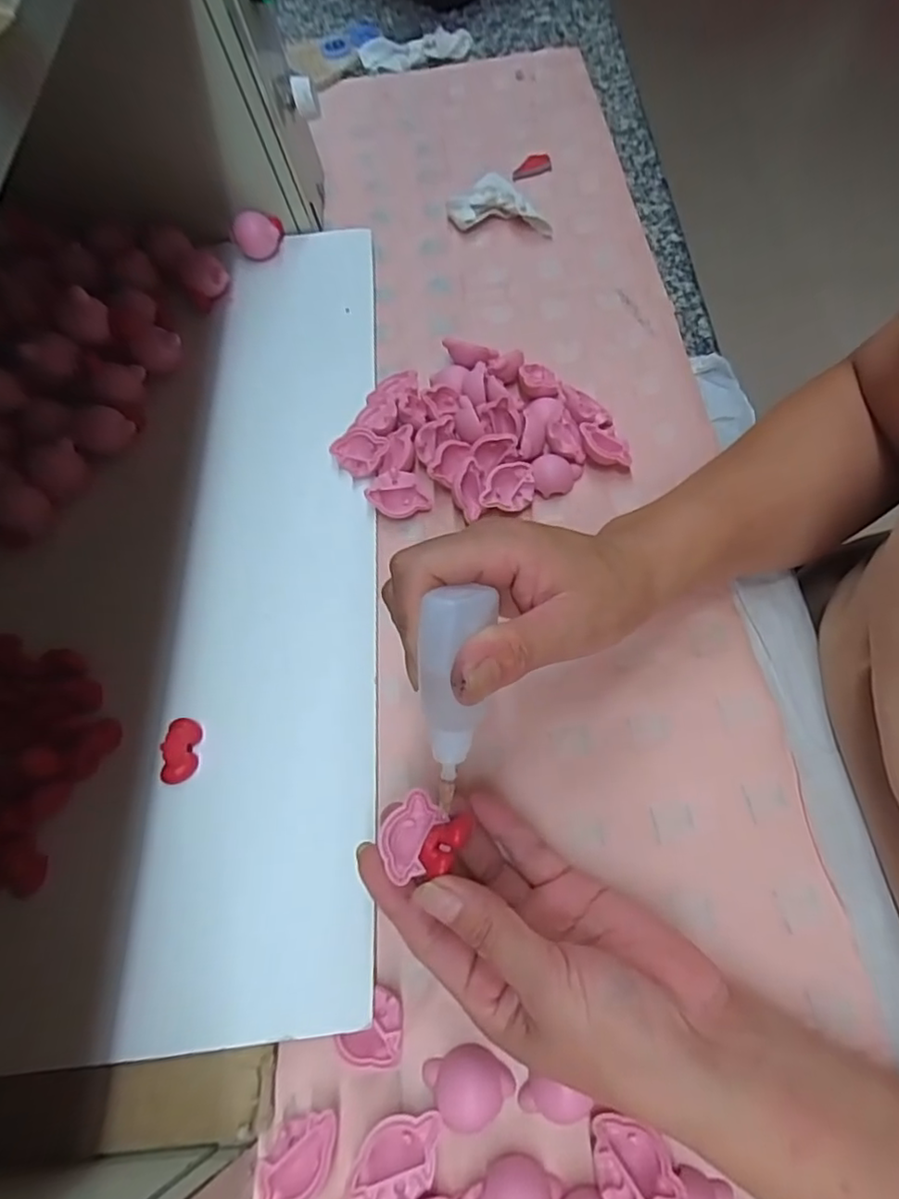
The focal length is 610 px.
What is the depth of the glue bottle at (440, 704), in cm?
22.0
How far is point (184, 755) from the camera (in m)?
0.297
